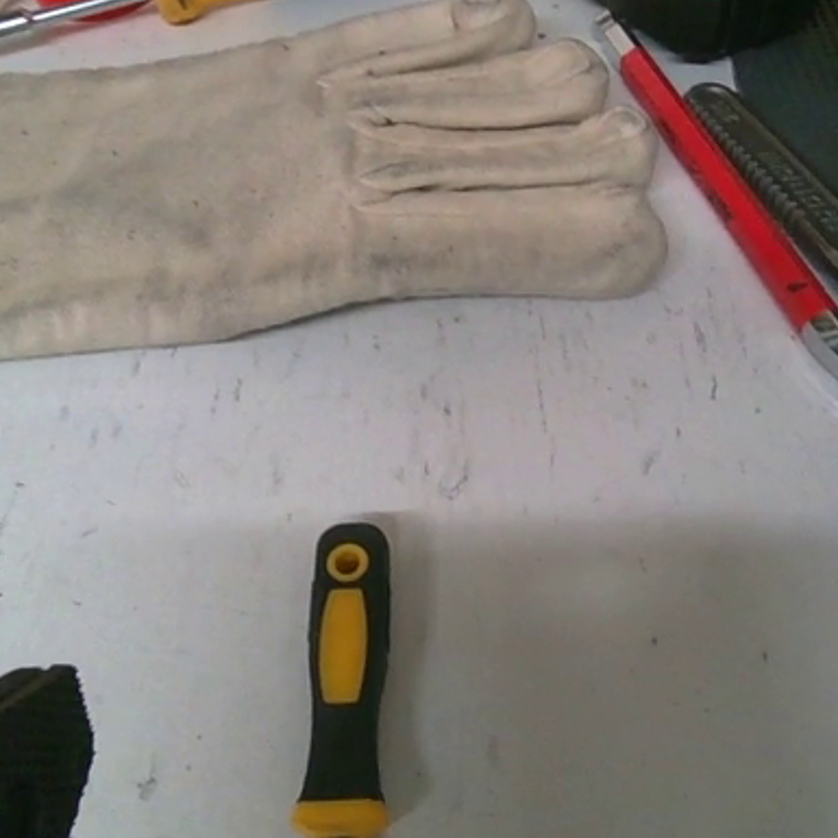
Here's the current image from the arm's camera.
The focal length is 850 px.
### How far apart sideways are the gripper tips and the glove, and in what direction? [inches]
Maybe 0.9 in to the left.

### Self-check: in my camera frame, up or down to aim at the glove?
Should be up.

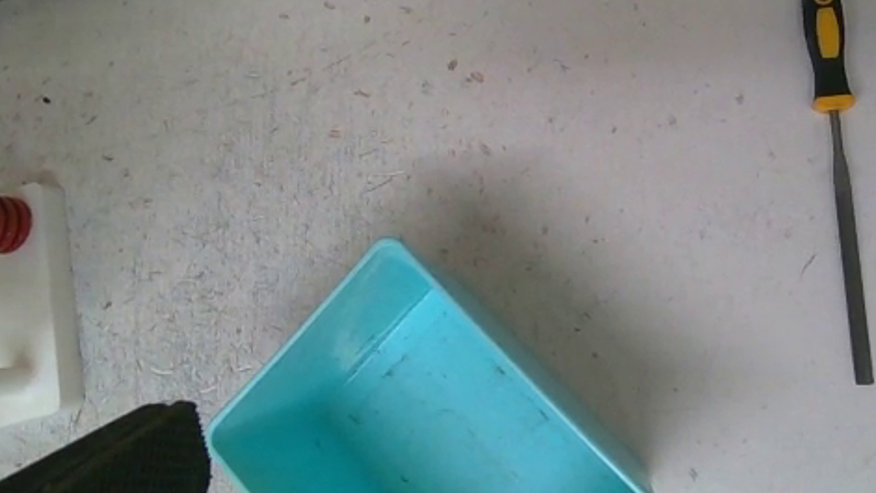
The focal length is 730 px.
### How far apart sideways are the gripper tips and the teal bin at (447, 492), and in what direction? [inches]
Maybe 1.6 in to the left.

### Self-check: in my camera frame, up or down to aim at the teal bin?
Should be down.

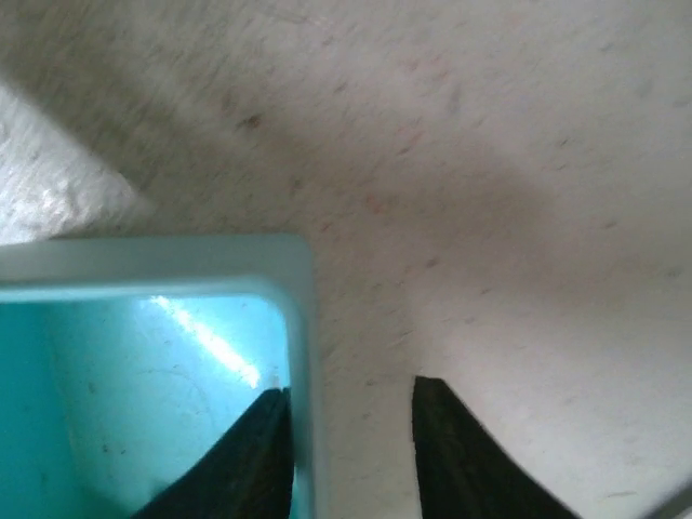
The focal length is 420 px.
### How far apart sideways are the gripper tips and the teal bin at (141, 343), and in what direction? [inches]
Maybe 2.8 in to the left.

